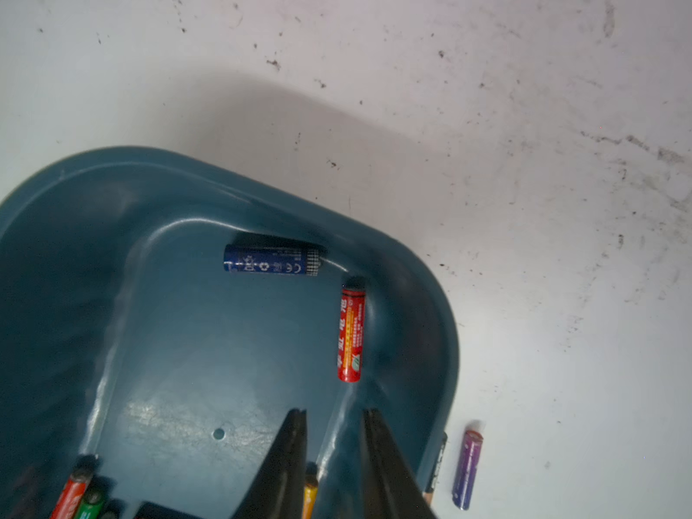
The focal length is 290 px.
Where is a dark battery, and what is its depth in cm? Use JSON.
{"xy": [252, 259], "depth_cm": 15.0}
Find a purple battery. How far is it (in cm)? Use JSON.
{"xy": [472, 440], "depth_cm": 18.2}
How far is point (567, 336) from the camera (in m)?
0.196
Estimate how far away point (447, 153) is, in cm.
17.5
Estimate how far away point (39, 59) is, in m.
0.141
